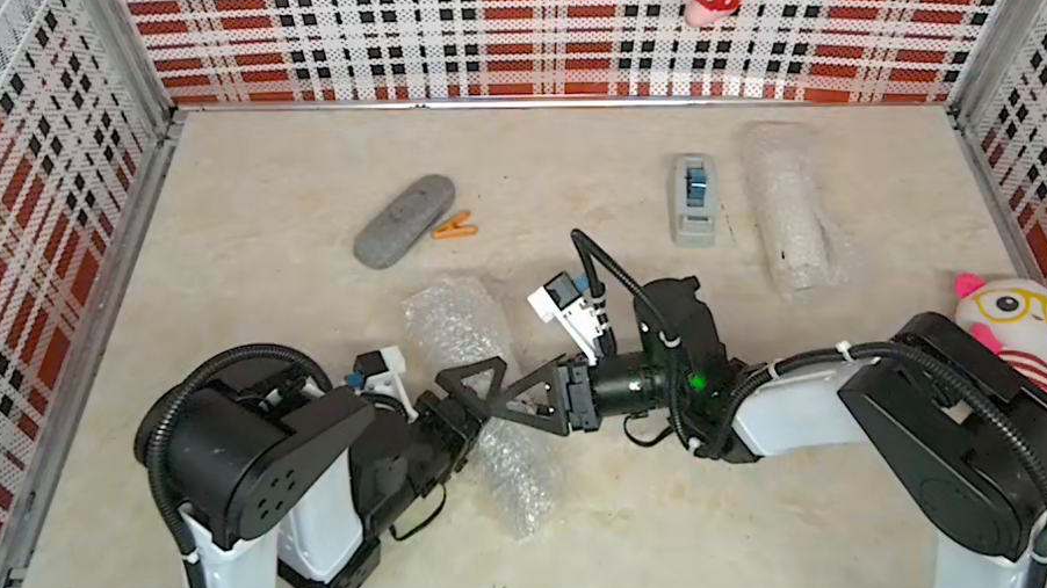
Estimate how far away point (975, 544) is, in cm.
51.2
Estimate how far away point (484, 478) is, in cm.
82.5
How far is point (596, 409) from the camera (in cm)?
79.6
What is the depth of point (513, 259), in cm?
107.8
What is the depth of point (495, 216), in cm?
111.5
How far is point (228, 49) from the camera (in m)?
1.20
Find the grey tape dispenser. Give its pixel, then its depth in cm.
(694, 179), 108.1 cm
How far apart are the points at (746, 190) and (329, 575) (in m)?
0.70
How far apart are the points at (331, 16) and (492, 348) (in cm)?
54.8
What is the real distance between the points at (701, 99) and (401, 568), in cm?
78.8
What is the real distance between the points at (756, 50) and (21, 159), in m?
0.96
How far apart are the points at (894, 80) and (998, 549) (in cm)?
87.2
